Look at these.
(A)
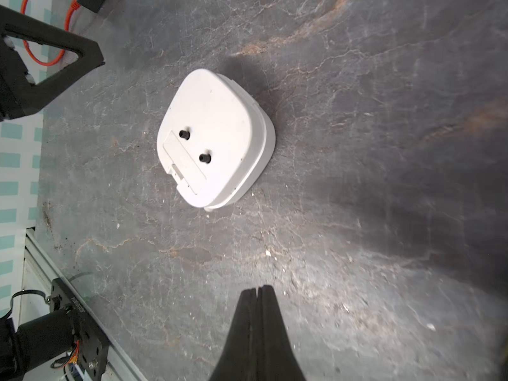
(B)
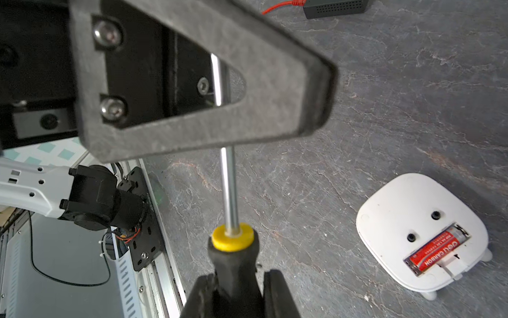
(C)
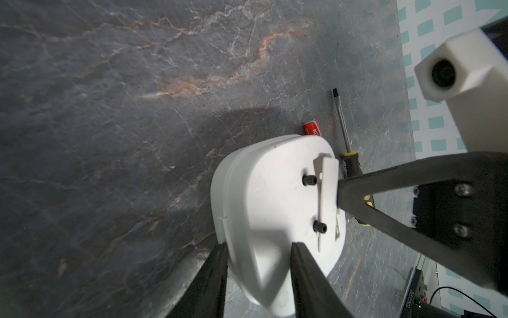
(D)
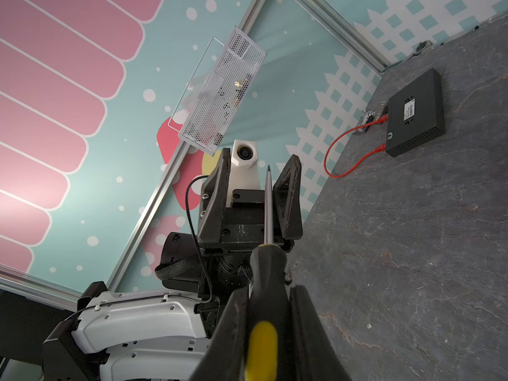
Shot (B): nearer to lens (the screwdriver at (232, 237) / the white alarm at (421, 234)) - The screwdriver.
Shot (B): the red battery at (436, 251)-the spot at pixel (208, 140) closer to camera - The spot at pixel (208, 140).
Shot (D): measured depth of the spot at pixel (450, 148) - 33.0 cm.
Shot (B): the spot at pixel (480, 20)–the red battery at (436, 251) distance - 28.1 cm.
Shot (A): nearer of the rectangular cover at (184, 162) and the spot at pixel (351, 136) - The spot at pixel (351, 136).
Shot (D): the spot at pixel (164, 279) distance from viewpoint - 28.2 cm.
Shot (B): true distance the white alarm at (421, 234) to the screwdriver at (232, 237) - 23.5 cm.
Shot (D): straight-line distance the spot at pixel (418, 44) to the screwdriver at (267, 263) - 71.9 cm.
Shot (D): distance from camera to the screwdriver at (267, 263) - 9.2 cm.
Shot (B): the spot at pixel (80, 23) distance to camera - 7.8 cm.
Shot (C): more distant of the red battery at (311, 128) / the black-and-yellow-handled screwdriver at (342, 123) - The black-and-yellow-handled screwdriver.
